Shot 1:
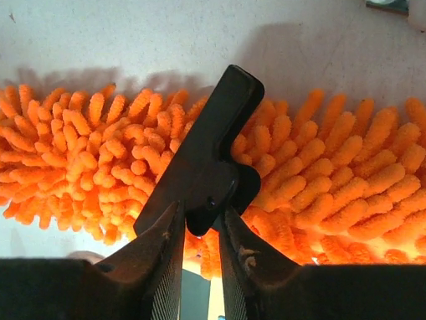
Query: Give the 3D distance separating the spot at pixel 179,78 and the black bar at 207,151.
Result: 67 millimeters.
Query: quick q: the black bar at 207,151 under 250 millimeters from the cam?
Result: Yes.
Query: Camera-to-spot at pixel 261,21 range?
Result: 164 millimeters.
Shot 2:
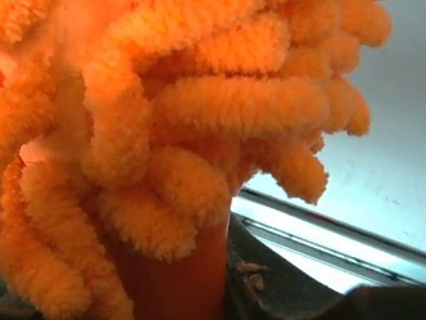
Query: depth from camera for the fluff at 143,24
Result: 66 millimeters.
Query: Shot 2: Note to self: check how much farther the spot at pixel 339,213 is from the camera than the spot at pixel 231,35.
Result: 206 millimeters.
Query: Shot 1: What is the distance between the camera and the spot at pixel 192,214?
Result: 145 millimeters.
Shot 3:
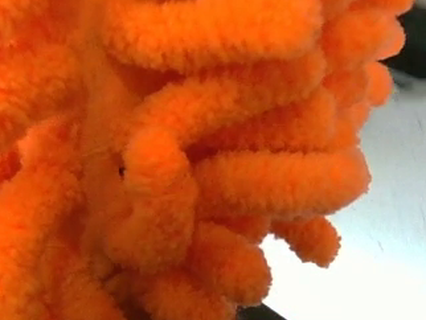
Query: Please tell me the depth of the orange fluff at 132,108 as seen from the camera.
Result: 72 millimeters.
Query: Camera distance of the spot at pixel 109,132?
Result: 71 millimeters.
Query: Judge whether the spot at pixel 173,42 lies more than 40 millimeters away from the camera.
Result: Yes.
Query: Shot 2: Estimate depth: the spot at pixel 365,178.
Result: 270 millimeters.
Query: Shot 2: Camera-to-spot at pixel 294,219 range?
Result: 278 millimeters.
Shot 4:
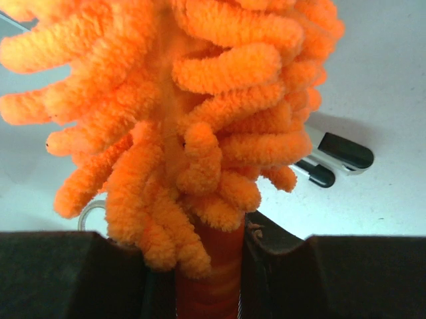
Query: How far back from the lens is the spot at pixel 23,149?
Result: 532 millimeters.
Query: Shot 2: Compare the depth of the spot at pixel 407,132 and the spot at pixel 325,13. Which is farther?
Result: The spot at pixel 407,132.
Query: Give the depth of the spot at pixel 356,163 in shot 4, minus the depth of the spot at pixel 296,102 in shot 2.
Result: 246 millimeters.
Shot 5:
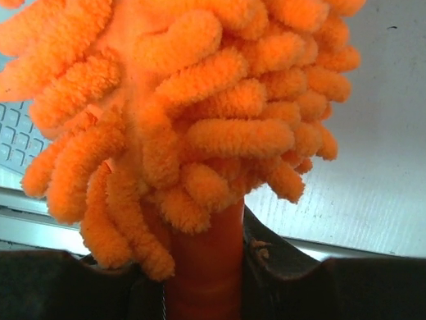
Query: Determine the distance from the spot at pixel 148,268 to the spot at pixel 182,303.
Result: 22 millimeters.
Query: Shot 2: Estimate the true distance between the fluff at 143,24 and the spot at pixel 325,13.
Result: 29 millimeters.
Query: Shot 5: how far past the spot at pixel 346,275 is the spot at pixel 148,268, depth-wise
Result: 38 millimeters.
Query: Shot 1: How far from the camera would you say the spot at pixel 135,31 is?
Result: 193 millimeters.
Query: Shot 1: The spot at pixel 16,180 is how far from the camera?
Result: 205 millimeters.
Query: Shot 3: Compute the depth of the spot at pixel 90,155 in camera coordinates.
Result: 71 millimeters.
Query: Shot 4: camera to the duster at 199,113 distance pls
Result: 69 millimeters.
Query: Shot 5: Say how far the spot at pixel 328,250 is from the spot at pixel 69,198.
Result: 215 millimeters.
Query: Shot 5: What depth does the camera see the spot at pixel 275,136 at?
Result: 69 millimeters.
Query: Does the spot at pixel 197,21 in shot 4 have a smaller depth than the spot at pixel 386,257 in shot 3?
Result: Yes.
